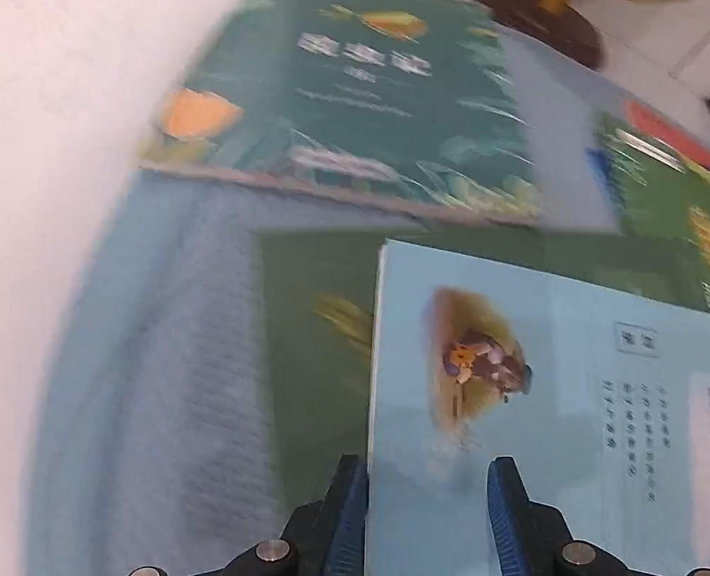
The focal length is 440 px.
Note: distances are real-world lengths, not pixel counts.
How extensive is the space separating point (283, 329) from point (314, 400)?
0.081ft

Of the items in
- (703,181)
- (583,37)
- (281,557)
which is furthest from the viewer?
(583,37)

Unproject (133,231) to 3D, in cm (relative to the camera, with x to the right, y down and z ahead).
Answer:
(-8.2, -2.3, 14.7)

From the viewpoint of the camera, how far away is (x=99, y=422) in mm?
117

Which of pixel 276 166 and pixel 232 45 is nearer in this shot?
pixel 276 166

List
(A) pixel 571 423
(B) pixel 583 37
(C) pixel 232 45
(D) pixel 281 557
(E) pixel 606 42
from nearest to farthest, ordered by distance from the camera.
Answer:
(D) pixel 281 557, (A) pixel 571 423, (C) pixel 232 45, (B) pixel 583 37, (E) pixel 606 42

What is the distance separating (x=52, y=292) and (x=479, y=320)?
0.159m

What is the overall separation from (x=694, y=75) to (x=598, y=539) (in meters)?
0.560

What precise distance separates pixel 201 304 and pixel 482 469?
105 mm

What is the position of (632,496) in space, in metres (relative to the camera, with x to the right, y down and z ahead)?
(0.103, 0.076, 0.125)

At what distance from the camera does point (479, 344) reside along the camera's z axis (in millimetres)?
145

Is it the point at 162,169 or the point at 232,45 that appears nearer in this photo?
the point at 162,169

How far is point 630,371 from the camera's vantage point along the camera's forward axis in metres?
0.149

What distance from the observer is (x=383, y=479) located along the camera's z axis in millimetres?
121

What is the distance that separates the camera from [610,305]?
0.535ft

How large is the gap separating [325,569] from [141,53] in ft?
0.859

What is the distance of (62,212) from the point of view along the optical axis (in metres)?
0.151

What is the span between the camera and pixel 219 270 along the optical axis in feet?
0.469

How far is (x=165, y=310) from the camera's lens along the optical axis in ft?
0.440

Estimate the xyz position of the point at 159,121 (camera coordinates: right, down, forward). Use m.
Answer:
(-0.088, -0.075, 0.171)

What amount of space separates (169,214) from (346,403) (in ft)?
0.306

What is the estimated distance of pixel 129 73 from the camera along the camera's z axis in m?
0.195

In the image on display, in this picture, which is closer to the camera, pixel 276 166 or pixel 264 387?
pixel 264 387
